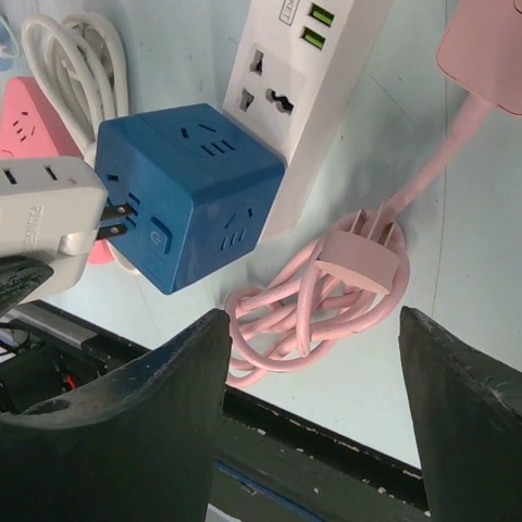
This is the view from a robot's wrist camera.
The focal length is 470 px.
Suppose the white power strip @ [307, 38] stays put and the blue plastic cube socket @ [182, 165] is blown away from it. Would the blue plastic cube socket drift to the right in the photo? no
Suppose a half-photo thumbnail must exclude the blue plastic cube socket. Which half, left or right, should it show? right
